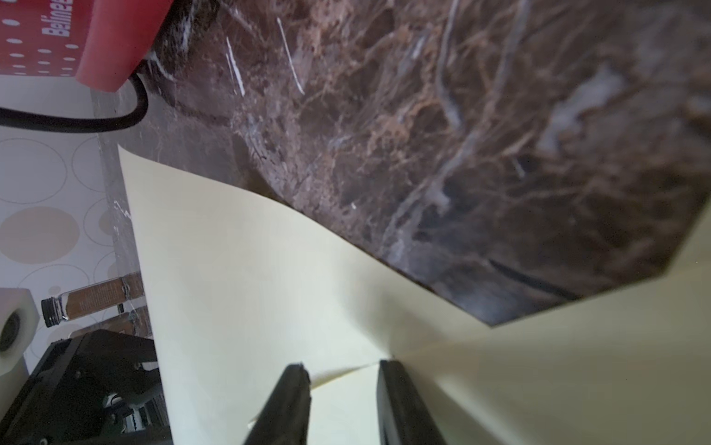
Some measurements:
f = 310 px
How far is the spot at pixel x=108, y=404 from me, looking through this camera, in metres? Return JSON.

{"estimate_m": 0.200}

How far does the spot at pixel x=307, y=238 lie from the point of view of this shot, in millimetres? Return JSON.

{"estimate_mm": 119}

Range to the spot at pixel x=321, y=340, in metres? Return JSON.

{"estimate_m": 0.125}

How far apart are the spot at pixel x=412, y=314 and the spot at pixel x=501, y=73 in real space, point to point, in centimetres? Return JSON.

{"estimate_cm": 6.0}

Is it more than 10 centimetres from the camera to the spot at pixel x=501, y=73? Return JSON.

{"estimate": false}

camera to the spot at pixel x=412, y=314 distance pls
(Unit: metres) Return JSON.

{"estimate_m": 0.090}

